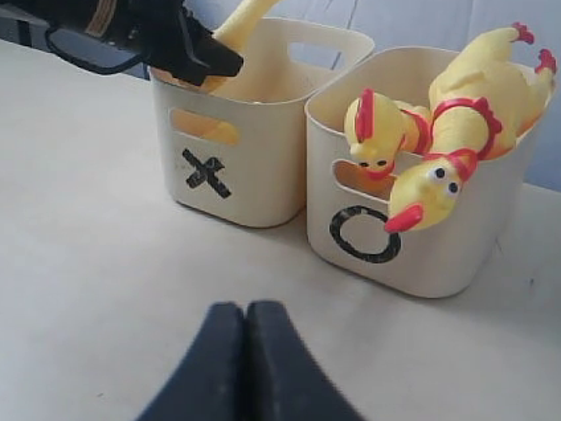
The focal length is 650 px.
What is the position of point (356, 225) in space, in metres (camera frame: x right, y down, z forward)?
(0.065, 0.013, 0.567)

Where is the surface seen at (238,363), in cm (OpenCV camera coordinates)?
(-0.6, 2.2, 9.5)

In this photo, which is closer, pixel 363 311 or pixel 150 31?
pixel 150 31

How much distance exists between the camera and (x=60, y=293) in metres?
0.57

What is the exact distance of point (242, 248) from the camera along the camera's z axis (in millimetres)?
634

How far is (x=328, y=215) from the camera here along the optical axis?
1.905 feet

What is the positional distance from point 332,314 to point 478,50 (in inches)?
9.93

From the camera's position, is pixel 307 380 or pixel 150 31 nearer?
pixel 307 380

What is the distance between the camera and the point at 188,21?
1.776 ft

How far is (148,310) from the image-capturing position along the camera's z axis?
1.820ft

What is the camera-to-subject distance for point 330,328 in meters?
0.55

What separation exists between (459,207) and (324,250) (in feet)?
0.46

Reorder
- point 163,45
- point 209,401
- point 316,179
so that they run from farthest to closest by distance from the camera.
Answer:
1. point 316,179
2. point 163,45
3. point 209,401

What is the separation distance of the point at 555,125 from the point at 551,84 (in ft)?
0.82

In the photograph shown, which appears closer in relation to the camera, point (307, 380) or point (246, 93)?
point (307, 380)

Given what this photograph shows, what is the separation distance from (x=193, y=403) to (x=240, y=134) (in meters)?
0.52

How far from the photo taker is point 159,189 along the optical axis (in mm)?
717

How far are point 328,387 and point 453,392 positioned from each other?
1.437ft

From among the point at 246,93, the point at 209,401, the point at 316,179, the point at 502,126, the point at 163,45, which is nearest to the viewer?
the point at 209,401

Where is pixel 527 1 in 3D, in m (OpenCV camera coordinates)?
(0.296, -0.251, 0.794)

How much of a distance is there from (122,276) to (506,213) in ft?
1.16

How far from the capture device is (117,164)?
0.76 meters

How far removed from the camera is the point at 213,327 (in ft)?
0.34
